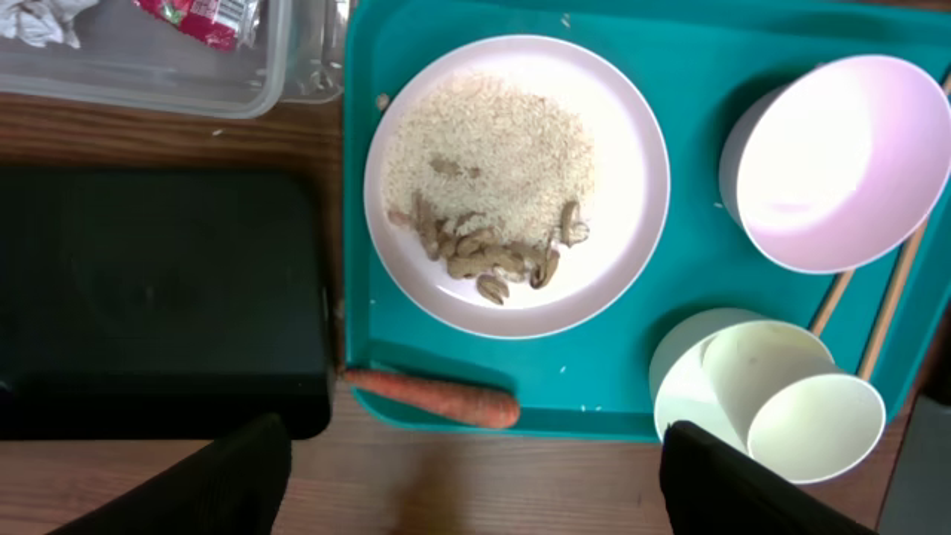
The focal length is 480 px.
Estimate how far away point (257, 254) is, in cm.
32.2
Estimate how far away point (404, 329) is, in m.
0.343
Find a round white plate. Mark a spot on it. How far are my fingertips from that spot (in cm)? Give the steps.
Where the fingertips would meet: pixel (472, 439), depth ≈ 9.5 cm
Round white plate: pixel (543, 64), depth ≈ 27.7 cm
Ahead = object depth - fingertip depth = 27.7 - 9.5 = 18.2 cm
Right of the fingertips ≈ 3.9 cm
Down from the fingertips ≈ -15.1 cm
Total distance = √(ahead² + right² + down²) = √(18.2² + 3.9² + (-15.1)²) = 24.0 cm
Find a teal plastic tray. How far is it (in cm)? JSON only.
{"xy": [705, 52], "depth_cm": 28.5}
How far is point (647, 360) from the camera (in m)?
0.356
